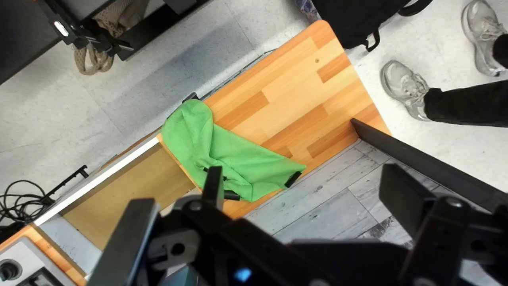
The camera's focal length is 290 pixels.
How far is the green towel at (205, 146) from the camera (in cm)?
59.1
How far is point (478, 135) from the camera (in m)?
1.209
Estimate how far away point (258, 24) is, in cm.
107.9
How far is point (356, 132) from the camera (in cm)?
58.7
